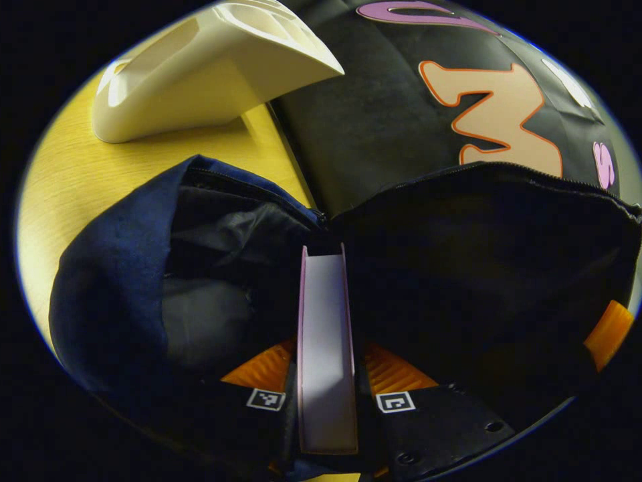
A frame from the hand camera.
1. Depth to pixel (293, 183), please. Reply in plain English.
Its depth is about 39.5 cm.
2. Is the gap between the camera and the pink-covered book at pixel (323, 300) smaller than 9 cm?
No
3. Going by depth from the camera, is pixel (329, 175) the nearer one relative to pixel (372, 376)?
No
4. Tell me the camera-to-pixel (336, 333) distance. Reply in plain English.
Roughly 11.5 cm from the viewpoint.
